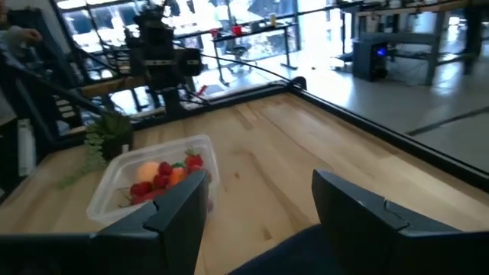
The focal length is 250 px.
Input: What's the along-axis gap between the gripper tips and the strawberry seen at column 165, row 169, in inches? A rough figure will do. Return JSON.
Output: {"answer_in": 11}
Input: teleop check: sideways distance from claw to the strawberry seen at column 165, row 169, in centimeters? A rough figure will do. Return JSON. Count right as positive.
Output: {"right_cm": -14}
